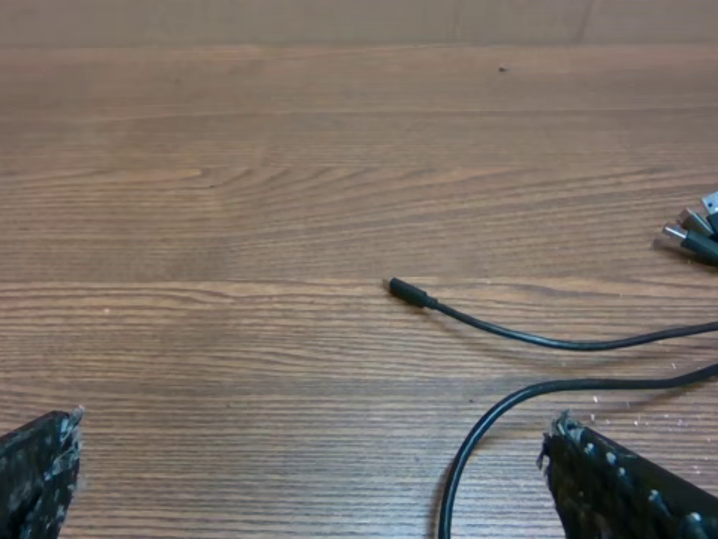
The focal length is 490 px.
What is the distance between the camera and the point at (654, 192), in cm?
38.5
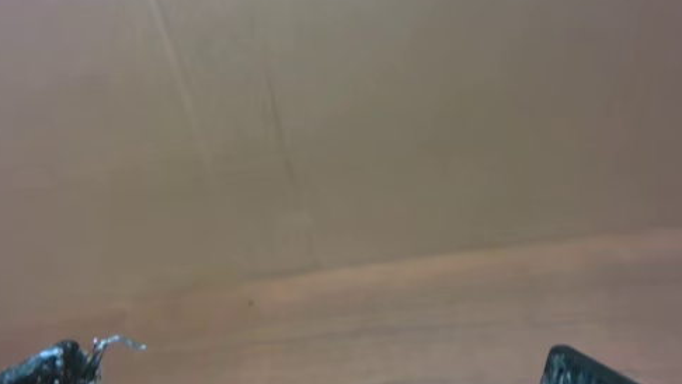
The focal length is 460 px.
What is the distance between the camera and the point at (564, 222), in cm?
75.2
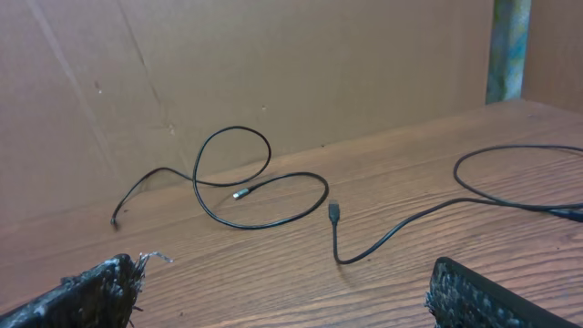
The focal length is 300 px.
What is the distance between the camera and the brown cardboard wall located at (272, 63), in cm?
56.7
